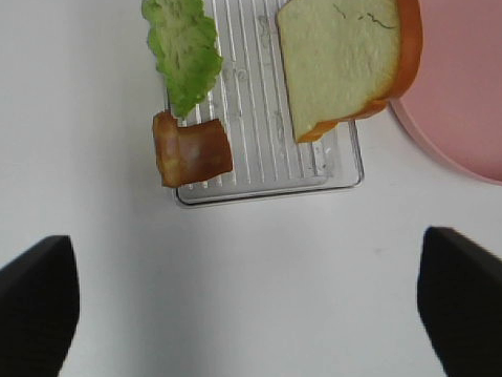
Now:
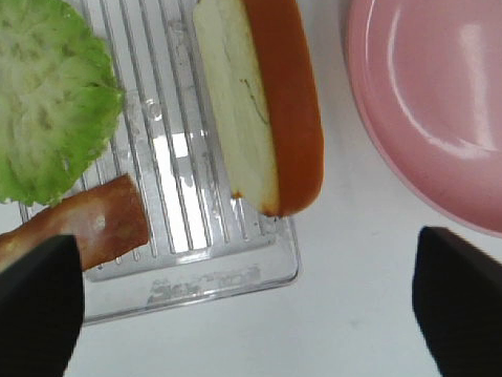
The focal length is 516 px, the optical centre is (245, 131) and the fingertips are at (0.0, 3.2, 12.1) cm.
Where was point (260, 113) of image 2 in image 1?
[385, 25]
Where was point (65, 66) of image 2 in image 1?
[190, 30]
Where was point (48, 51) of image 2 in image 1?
[183, 17]
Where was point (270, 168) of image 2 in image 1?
[391, 58]
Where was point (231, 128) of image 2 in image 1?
[324, 70]
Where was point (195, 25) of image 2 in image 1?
[280, 20]
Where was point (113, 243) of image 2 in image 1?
[206, 167]
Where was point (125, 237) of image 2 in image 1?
[216, 164]
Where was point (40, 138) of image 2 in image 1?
[175, 72]
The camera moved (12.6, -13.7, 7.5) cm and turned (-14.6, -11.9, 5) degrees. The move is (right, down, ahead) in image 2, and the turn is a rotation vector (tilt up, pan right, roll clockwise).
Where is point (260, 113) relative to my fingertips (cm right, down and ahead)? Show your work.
Match in image 1: (385, 25)
Lens distortion: small
With the camera's turn undone = (385, 25) rotated by (14.6, 11.9, -5) degrees = (512, -160)
Shift in y = -160 − 113 = -273 px
Pixels from centre = -160 − 131 = -291 px
Depth = (focal length × move down − pixels from centre × move ahead) / shift = (516 × (-13.7) − (-291) × 7.5) / (-273) = (-7069.2 − (-2182.5)) / (-273) = -4886.7 / (-273) = 17.9 cm
Right of the camera = (x − centre x) × depth / focal length = (260 − 245) × 17.9 / 516 = 0.5 cm
Down from the camera = (y − centre y) × depth / focal length = (113 − 131) × 17.9 / 516 = -0.6 cm
Offset = (right, down, depth) − fingertips = (0.5, -0.6, 17.9) − (0.0, 3.2, 12.1) = (0.5, -3.8, 5.8) cm
If I closed now, would that point be between the fingertips? no
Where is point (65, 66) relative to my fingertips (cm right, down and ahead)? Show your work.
Match in image 1: (190, 30)
Lens distortion: small
With the camera's turn undone = (190, 30) rotated by (14.6, 11.9, -5) degrees = (282, -116)
Shift in x = 282 − 65 = 217 px
Pixels from centre = 282 − 245 = 37 px
Depth = (focal length × move right − pixels from centre × move ahead) / shift = (516 × 12.6 − 37 × 7.5) / 217 = (6501.6 − 277.5) / 217 = 6224.1 / 217 = 28.7 cm
Right of the camera = (x − centre x) × depth / focal length = (65 − 245) × 28.7 / 516 = -10.0 cm
Down from the camera = (y − centre y) × depth / focal length = (66 − 131) × 28.7 / 516 = -3.6 cm
Offset = (right, down, depth) − fingertips = (-10.0, -3.6, 28.7) − (0.0, 3.2, 12.1) = (-10.0, -6.8, 16.6) cm
If I closed now, would that point be between the fingertips? no
